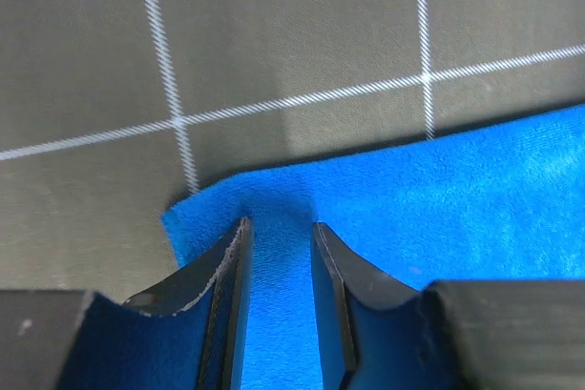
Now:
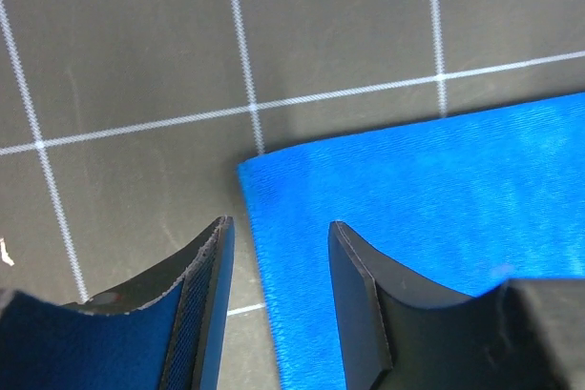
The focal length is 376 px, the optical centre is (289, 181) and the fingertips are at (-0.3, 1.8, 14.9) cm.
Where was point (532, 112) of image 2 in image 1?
[538, 129]
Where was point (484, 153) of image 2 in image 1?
[479, 184]
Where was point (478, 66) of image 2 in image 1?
[473, 62]
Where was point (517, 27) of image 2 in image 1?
[523, 12]
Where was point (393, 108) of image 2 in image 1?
[366, 125]
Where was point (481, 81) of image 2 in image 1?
[476, 83]
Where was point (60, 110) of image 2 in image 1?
out of view
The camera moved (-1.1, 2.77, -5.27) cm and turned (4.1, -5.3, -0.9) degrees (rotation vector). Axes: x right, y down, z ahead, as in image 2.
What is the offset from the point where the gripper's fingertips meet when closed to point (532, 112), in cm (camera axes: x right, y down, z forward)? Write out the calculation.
Same point in image 1: (538, 129)
Lens distortion: small
Corrected for the turn = (538, 129) rotated by (-4.1, 5.3, 0.9) degrees = (590, 158)
Shift in x = 590 − 532 = 58 px
Pixels from centre = 590 − 289 = 301 px
Depth = (focal length × move right − pixels from centre × move ahead) ÷ shift = (376 × (-1.1) − 301 × (-5.27)) ÷ 58 = (-413.6 − (-1586.27)) ÷ 58 = 1172.67 ÷ 58 = 20.2 cm
Right of the camera ≈ 13.2 cm
Down from the camera ≈ -3.8 cm
From the fingertips = (right, down, depth) − fingertips = (13.2, -3.8, 20.2) − (-0.3, 1.8, 14.9) = (13.5, -5.6, 5.3) cm
Between the fingers? no
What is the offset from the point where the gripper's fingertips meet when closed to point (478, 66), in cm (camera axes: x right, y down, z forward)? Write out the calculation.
Same point in image 1: (473, 62)
Lens distortion: small
Corrected for the turn = (473, 62) rotated by (-4.1, 5.3, 0.9) degrees = (516, 89)
Shift in x = 516 − 478 = 38 px
Pixels from centre = 516 − 289 = 227 px
Depth = (focal length × move right − pixels from centre × move ahead) ÷ shift = (376 × (-1.1) − 227 × (-5.27)) ÷ 38 = (-413.6 − (-1196.29)) ÷ 38 = 782.69 ÷ 38 = 20.6 cm
Right of the camera ≈ 10.5 cm
Down from the camera ≈ -6.4 cm
From the fingertips = (right, down, depth) − fingertips = (10.5, -6.4, 20.6) − (-0.3, 1.8, 14.9) = (10.8, -8.2, 5.7) cm
Between the fingers? no
